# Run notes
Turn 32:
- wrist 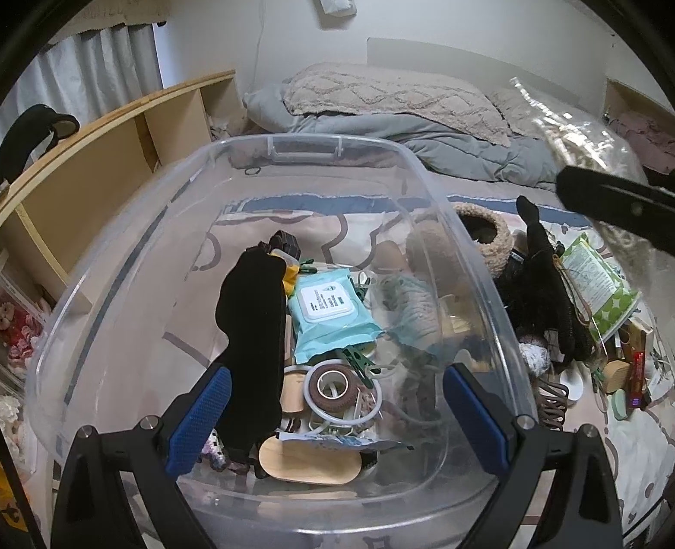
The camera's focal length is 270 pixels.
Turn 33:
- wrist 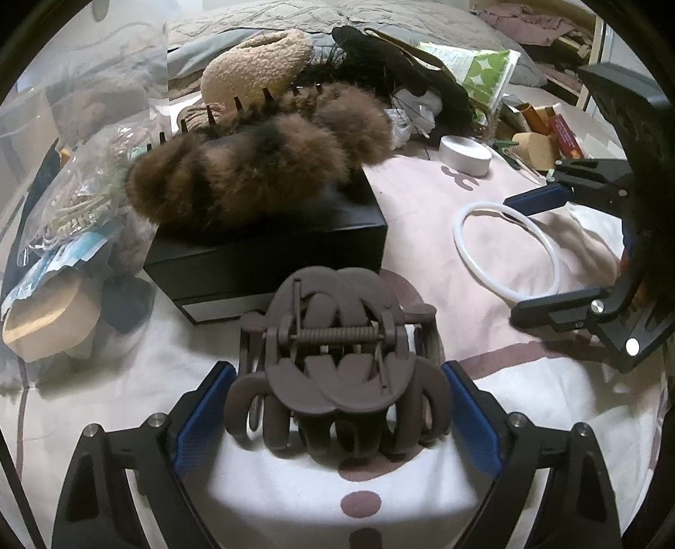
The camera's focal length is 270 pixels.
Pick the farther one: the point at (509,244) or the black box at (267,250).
The point at (509,244)
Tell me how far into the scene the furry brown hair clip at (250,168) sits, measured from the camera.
6.9 cm
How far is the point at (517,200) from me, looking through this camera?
15.6 cm
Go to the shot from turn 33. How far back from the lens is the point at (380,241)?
9.3 cm
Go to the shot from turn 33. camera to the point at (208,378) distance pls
8.7 cm
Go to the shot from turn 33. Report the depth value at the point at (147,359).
10.3 cm
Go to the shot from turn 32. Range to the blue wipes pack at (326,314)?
31.1 cm
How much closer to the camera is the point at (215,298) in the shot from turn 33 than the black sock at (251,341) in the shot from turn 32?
15.2 cm
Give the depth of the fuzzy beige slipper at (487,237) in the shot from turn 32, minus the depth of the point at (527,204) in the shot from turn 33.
17.6 cm
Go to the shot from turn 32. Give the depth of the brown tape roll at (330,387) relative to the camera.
24.1 cm
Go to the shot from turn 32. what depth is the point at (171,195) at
22.8 cm
